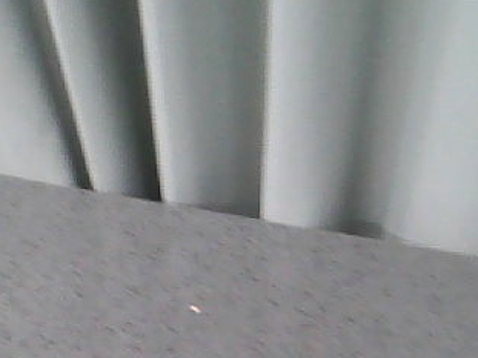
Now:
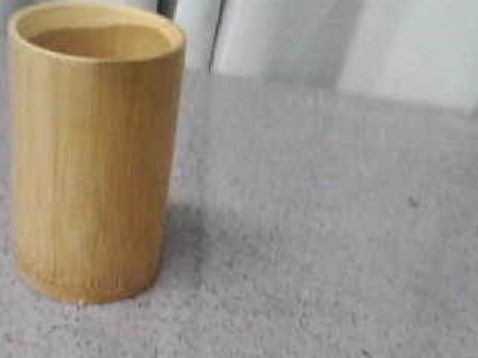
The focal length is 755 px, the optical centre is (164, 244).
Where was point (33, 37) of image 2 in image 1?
out of view
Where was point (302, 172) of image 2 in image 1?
out of view
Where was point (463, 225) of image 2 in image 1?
out of view
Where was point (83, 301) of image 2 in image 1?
out of view
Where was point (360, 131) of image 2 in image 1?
out of view
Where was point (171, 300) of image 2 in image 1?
out of view
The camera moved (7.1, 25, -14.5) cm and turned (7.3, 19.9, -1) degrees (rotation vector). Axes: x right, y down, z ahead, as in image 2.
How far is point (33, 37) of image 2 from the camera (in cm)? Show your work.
Same point in image 1: out of view, so can't triangulate
Depth by eye: about 36.2 cm
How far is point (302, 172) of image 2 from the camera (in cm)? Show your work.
Same point in image 1: out of view, so can't triangulate
Depth by eye: about 53.9 cm
